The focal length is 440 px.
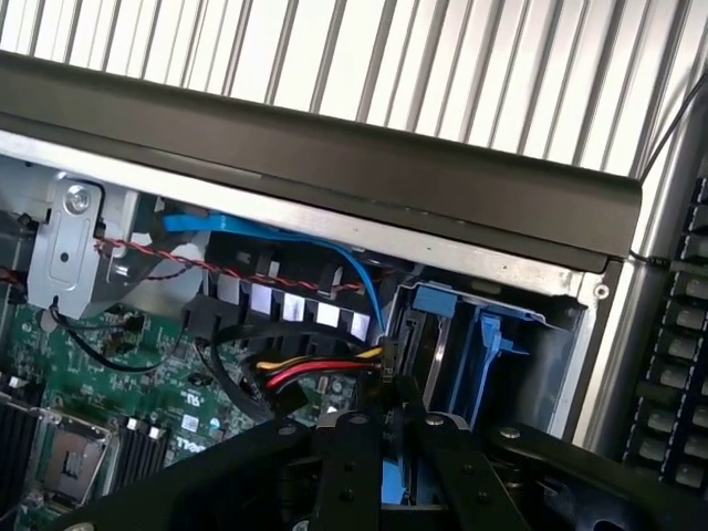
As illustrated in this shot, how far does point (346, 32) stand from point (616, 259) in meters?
0.289

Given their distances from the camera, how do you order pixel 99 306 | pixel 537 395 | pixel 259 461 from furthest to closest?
pixel 99 306
pixel 537 395
pixel 259 461

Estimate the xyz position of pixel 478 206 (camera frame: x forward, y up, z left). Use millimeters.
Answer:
(158, 23, -45)

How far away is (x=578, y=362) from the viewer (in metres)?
0.154

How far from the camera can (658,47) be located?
307mm

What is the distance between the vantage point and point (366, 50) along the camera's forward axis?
34.5 cm

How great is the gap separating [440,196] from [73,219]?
23.9 cm

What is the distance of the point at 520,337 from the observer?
0.675ft

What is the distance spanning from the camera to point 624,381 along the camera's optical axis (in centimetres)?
30.3

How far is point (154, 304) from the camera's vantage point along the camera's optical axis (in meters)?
0.367

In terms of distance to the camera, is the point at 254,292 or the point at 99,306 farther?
the point at 99,306

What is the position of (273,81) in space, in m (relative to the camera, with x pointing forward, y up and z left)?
(0.359, 0.156, 0.066)

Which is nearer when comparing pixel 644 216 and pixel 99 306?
pixel 99 306

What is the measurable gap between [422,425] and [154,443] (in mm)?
321

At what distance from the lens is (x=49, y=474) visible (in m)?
0.375

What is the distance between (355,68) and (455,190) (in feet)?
0.762

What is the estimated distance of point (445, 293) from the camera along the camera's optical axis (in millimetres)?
176

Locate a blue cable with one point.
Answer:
[254,229]
